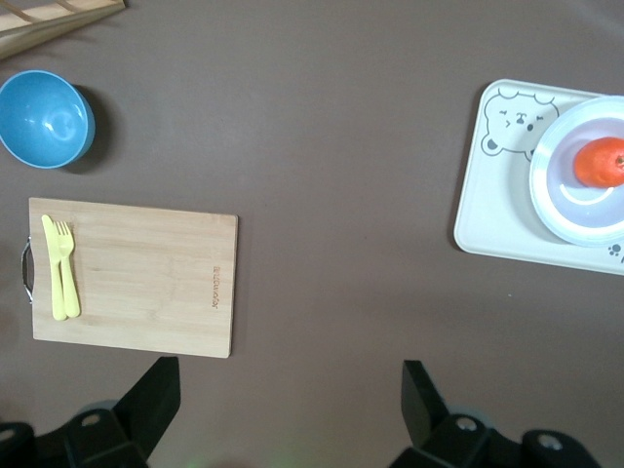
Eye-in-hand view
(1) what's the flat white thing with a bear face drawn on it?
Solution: it's a white tray with a cartoon bear on it.
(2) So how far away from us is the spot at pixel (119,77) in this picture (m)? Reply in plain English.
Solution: Somewhere near 0.574 m.
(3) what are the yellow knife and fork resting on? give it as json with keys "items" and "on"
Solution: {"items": ["yellow knife", "yellow fork"], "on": "wooden cutting board"}
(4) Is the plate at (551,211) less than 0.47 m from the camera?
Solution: No.
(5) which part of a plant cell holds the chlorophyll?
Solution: the chloroplasts
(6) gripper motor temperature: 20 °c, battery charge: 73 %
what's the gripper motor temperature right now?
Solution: 20 °c
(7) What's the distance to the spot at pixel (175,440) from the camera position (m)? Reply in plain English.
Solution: Around 0.664 m.
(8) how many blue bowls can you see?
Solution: just one
